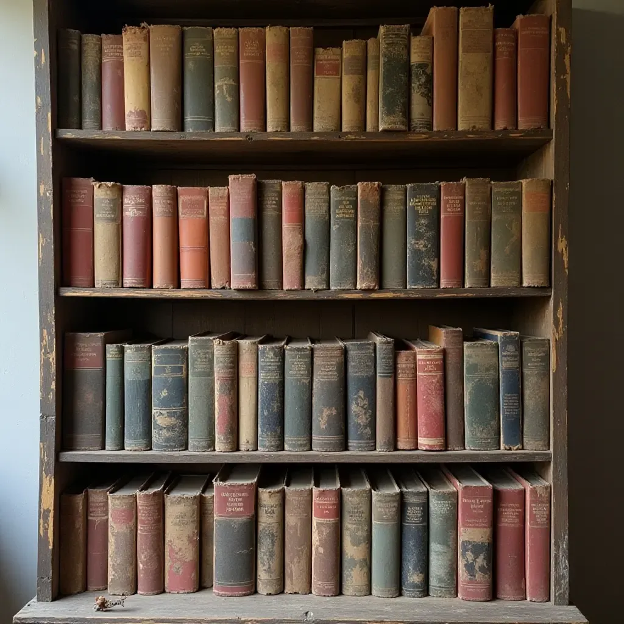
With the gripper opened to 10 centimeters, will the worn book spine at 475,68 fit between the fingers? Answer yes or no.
yes

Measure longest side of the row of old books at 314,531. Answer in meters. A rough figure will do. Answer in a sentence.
The object referred to as the row of old books at 314,531 is roughly 0.89 meters long.

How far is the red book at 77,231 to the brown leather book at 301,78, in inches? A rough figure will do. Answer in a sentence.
The brown leather book at 301,78 lies at a distance from the red book at 77,231 of about 20 inches.

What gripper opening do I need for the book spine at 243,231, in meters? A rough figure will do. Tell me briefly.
In reality, the book spine at 243,231 is 0.05 meters wide.

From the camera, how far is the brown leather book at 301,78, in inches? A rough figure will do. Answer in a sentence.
The distance between the lens and the brown leather book at 301,78 is 54 inches.

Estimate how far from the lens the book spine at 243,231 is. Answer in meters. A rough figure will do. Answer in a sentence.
The estimated depth of the book spine at 243,231 from the camera is 1.36 meters.

